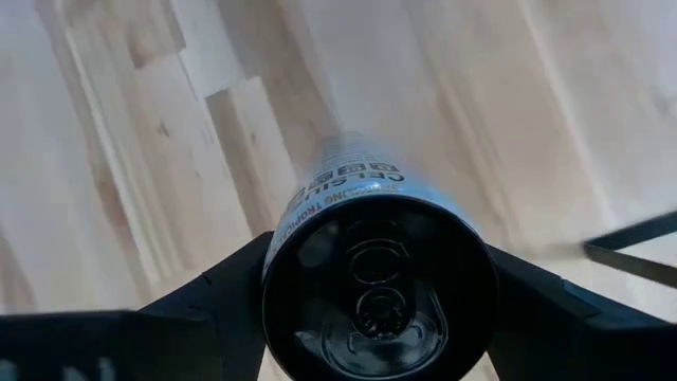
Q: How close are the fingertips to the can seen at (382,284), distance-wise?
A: 1.4 in
